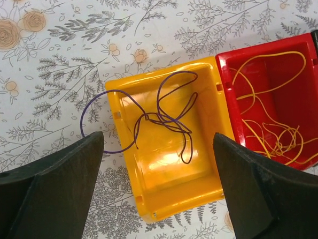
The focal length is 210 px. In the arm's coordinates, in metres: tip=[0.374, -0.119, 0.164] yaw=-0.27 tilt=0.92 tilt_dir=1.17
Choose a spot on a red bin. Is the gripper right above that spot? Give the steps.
Red bin: at (285, 102)
Spot straight below the gripper: (143, 128)
Gap right in the image: about 0.196 m
Gap up in the image: about 0.037 m
Image right, in the arm's axes = (cos(yaw), sin(yaw)) = (cos(-0.27), sin(-0.27)) = (0.964, -0.267)
Image up, in the arm's axes = (-sin(yaw), cos(yaw)) = (0.267, 0.964)
Move = gap right * image right + gap up * image up = 0.196 * (0.964, -0.267) + 0.037 * (0.267, 0.964) = (0.199, -0.017) m
Target = tip + move = (0.374, -0.119) + (0.199, -0.017) = (0.573, -0.136) m
Length of the move = sqrt(0.199^2 + (-0.017)^2) = 0.200 m
Lined up (within 0.02 m)? 0.200 >= 0.02, so no
